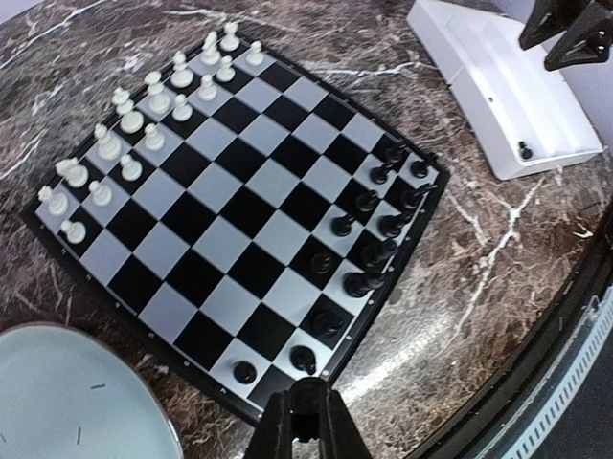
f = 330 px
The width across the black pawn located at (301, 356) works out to seventeen millimetres.
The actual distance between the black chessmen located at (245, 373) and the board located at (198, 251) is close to ninety-three millimetres.
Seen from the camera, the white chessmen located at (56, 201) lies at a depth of two hundred nine millimetres.
